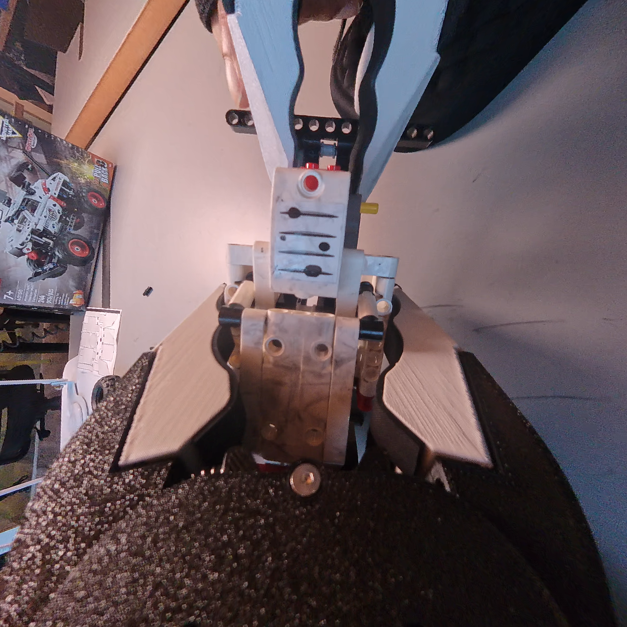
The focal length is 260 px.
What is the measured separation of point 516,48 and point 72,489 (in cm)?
25.1

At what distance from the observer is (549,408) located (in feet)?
0.420

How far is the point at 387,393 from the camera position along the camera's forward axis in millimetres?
75

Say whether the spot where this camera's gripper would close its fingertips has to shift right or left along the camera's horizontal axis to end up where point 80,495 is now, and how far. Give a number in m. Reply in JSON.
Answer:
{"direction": "left", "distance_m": 0.047}

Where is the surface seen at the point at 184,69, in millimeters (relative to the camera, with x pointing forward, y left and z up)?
(362, 177, 336)

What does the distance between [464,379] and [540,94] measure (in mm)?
171

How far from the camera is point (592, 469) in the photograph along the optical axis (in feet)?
0.387

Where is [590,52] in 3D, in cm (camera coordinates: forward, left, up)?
(13.3, -14.0, 13.2)

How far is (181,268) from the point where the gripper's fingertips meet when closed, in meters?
0.235

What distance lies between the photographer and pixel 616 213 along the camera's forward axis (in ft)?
0.401

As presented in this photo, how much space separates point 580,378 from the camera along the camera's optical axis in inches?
4.85

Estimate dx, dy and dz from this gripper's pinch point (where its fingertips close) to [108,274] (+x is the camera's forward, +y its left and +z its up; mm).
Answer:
(283, 340, 51)

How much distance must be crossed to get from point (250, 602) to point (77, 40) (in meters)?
0.958

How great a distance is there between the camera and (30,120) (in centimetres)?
270.0

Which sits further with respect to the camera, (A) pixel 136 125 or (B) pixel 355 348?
(A) pixel 136 125

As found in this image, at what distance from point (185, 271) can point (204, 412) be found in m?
0.284

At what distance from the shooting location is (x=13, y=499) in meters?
2.689

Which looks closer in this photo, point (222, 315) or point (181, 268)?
point (222, 315)

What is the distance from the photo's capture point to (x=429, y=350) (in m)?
0.090

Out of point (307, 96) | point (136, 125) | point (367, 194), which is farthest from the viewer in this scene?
point (136, 125)

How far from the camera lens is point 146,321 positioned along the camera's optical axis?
13.75 inches

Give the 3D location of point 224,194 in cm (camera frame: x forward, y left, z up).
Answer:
(28.7, 9.7, 13.0)

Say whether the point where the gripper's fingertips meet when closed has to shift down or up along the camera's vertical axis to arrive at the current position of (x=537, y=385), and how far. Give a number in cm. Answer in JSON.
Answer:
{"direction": "down", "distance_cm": 5.0}

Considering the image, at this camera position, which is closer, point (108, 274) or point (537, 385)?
point (537, 385)

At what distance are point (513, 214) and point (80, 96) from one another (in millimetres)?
753

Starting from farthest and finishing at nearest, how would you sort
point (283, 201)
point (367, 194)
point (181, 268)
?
point (181, 268)
point (367, 194)
point (283, 201)

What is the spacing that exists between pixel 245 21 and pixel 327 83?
0.174 meters
